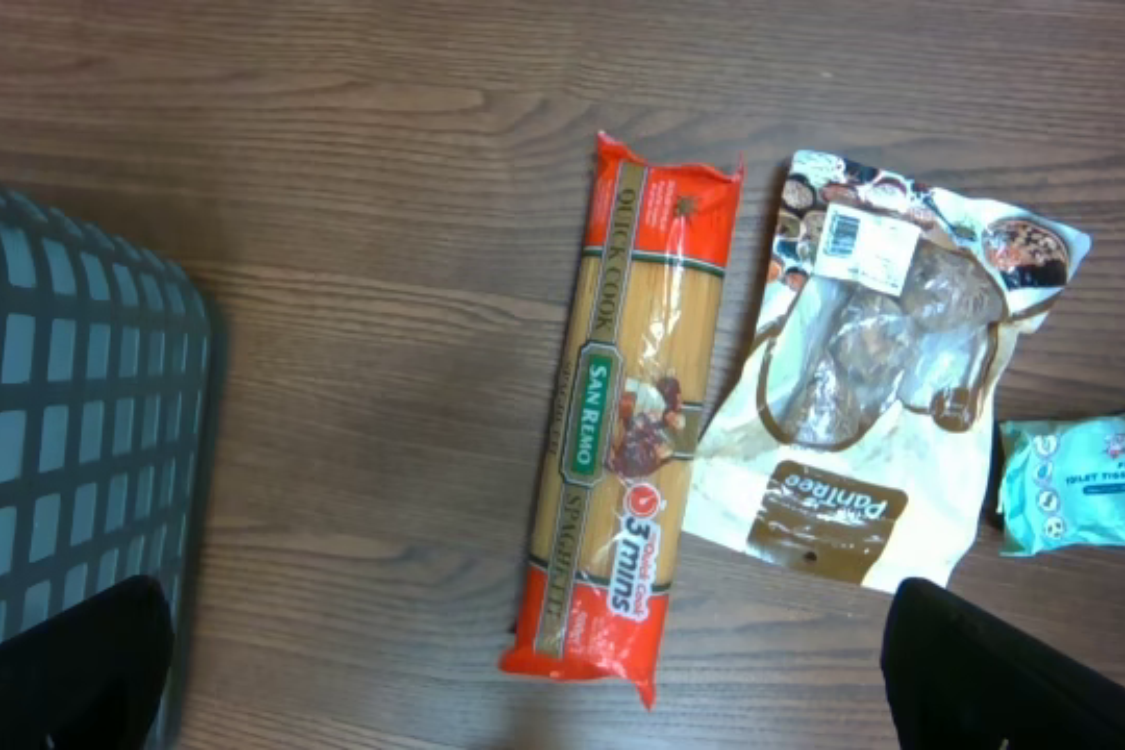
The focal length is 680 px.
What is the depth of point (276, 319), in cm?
42.8
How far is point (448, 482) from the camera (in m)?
0.419
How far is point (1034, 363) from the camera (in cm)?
38.2
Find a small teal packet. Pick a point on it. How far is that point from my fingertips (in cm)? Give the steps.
Where the fingertips would meet: at (511, 616), depth ≈ 9.5 cm
Small teal packet: at (1090, 486), depth ≈ 35.4 cm
Forward = object depth − fingertip depth = 35.4 − 9.5 = 25.9 cm
Right of the fingertips ≈ 30.3 cm
Down from the fingertips ≈ 2.4 cm
Straight-line distance = √(forward² + right² + down²) = √(25.9² + 30.3² + 2.4²) = 39.9 cm
